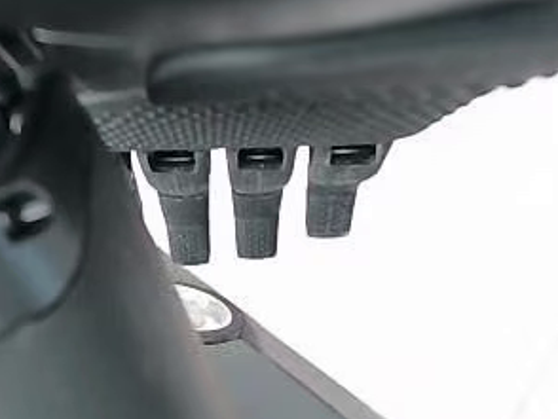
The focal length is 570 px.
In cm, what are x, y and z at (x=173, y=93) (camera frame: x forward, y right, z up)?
(6.2, -1.1, 1.2)

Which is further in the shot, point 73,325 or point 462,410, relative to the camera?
point 462,410

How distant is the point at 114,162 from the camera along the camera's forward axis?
0.062 metres

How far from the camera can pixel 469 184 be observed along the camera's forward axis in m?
0.636

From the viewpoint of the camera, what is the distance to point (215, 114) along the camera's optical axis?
80 millimetres

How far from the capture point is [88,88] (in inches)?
2.43

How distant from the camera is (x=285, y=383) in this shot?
77.6 cm

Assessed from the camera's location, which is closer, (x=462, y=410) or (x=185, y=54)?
(x=185, y=54)

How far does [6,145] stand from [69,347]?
0.065 feet

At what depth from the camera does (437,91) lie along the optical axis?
0.068 m

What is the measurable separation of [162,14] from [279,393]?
744 millimetres

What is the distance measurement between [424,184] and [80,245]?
640mm

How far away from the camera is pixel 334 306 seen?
0.737 meters

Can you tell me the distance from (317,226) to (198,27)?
0.120 metres

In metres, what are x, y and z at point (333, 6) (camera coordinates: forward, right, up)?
(0.052, 0.004, 0.016)

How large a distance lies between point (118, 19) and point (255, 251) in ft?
0.461

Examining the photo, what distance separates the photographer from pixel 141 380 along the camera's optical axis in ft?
0.189

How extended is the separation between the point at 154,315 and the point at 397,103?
3.8 centimetres

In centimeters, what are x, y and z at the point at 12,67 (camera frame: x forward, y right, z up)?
(5.3, -2.5, 1.3)

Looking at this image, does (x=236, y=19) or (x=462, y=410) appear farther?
(x=462, y=410)

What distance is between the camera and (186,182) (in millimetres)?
139
